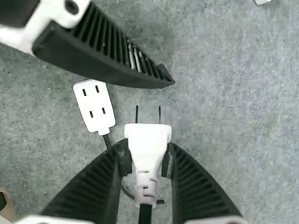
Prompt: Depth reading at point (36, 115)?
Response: I'd say 23.0 centimeters.

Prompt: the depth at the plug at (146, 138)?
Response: The plug at (146, 138) sits about 11.5 centimeters away.

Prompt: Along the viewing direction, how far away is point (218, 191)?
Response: 8.7 centimeters, roughly.

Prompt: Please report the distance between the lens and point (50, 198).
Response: Around 25.0 centimeters.

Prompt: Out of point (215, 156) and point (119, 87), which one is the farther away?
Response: I think point (215, 156).

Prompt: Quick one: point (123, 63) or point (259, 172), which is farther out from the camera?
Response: Point (259, 172) sits farther back.

